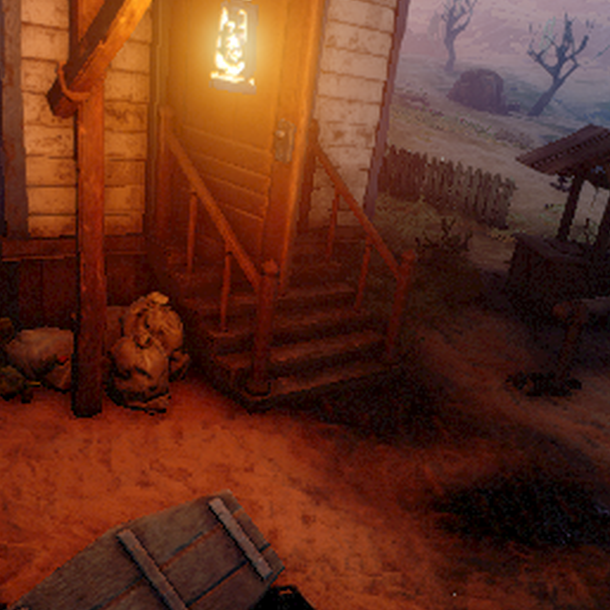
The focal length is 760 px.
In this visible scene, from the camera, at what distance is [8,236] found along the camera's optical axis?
19.9ft

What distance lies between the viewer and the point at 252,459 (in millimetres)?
5282

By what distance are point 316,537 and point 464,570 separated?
92 centimetres

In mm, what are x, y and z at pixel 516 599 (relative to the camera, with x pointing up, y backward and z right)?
(-1710, -4109, 1232)

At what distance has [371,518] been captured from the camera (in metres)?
4.75

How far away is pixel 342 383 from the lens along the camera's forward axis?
665 centimetres

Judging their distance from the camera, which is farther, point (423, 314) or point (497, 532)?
point (423, 314)

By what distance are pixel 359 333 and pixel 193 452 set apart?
256cm

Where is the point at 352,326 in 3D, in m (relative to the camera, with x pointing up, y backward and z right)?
(-0.25, -7.30, 0.47)

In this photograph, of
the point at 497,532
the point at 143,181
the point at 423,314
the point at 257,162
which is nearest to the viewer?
the point at 497,532

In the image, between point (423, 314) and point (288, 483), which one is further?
point (423, 314)

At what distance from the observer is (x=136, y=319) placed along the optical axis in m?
6.16

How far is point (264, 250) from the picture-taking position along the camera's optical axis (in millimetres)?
5957

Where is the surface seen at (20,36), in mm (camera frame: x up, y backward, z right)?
(1738, -5781, -1916)

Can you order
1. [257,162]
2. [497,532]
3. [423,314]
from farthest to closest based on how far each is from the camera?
1. [423,314]
2. [257,162]
3. [497,532]

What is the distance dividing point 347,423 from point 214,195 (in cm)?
208

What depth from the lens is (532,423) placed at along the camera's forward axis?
6.61 metres

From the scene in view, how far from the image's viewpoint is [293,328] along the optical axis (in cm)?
673

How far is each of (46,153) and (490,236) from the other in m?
10.6

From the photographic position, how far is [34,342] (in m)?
6.03

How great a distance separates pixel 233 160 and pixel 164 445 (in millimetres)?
2237

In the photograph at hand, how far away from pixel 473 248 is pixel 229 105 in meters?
8.40

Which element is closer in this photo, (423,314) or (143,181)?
(143,181)
